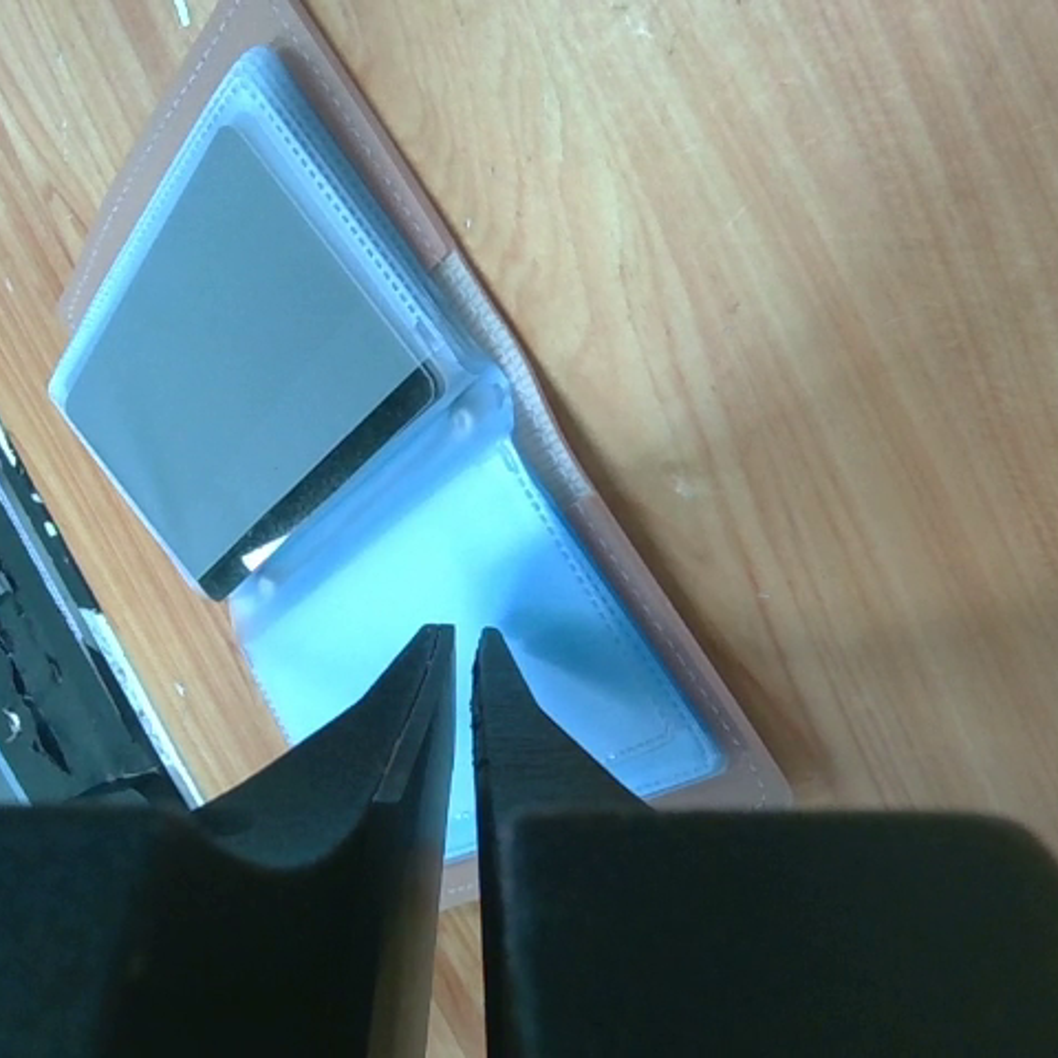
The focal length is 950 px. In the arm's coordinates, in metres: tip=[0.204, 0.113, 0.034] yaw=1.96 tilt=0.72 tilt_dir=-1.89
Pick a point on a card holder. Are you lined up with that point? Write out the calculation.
Card holder: pixel (543, 554)
Going straight down, the gripper lands at: (532, 594)
Offset right in the image ~ 0.008 m
Offset up in the image ~ 0.014 m
Image right, in the arm's axes = (cos(yaw), sin(yaw)) = (cos(1.96), sin(1.96)) = (-0.379, 0.925)
Image up, in the arm's axes = (-sin(yaw), cos(yaw)) = (-0.925, -0.379)
Move = offset right * image right + offset up * image up = 0.008 * (-0.379, 0.925) + 0.014 * (-0.925, -0.379) = (-0.016, 0.002) m
Target = tip + move = (0.204, 0.113) + (-0.016, 0.002) = (0.188, 0.115) m
Length of the move = sqrt((-0.016)**2 + 0.002**2) = 0.016 m
Lined up (within 0.02 m)? 0.016 < 0.02, so yes
